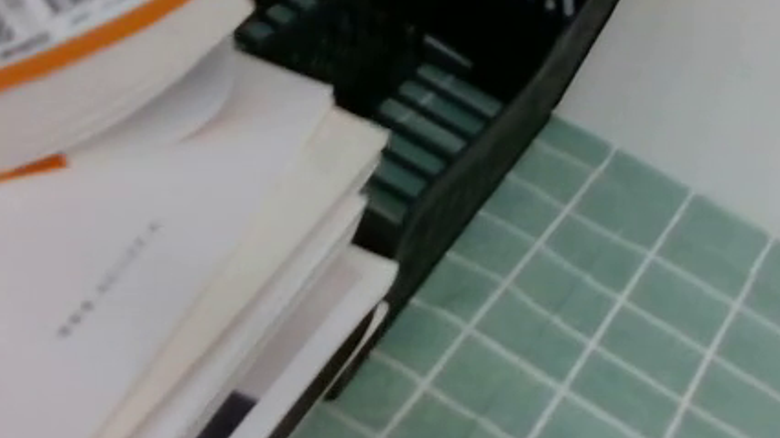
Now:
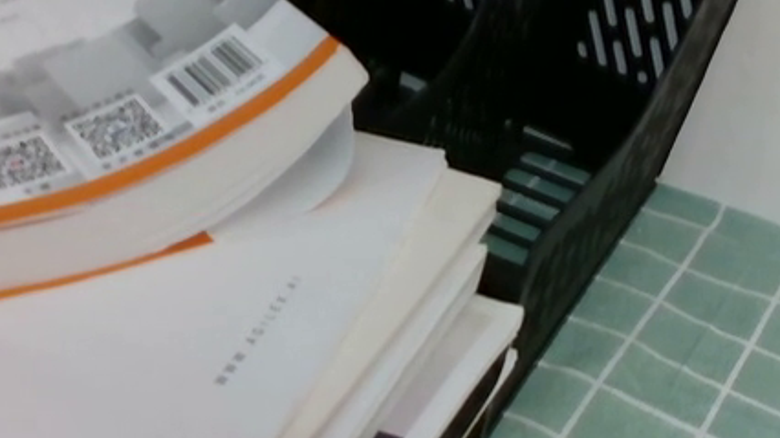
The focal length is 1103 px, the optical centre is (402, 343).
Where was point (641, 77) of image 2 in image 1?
[549, 4]
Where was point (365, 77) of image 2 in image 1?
[250, 6]
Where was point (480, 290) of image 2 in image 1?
[355, 241]
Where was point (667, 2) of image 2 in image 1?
out of view
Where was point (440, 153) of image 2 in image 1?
[327, 88]
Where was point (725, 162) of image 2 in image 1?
[621, 104]
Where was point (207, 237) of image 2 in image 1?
[63, 160]
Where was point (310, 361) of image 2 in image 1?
[165, 316]
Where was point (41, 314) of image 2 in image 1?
out of view
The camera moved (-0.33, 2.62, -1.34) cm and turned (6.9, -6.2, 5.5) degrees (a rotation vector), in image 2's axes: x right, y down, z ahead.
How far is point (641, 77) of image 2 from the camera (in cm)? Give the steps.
Same point in image 1: (549, 4)
Lens distortion: small
Corrected for the turn = (549, 4) rotated by (-6.9, 6.2, -5.5) degrees = (640, 122)
Disparity in y = 122 - 77 = 45 px
Pixels from centre = 122 - 343 = -221 px
Depth = (focal length × move down - pixels from centre × move ahead) / disparity = (1103 × 2.62 - (-221) × (-1.34)) / 45 = (2889.86 - 296.14) / 45 = 2593.72 / 45 = 57.6 cm
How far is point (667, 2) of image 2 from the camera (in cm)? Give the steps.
Same point in image 1: out of view, so can't triangulate
Estimated depth ≈ 54.3 cm
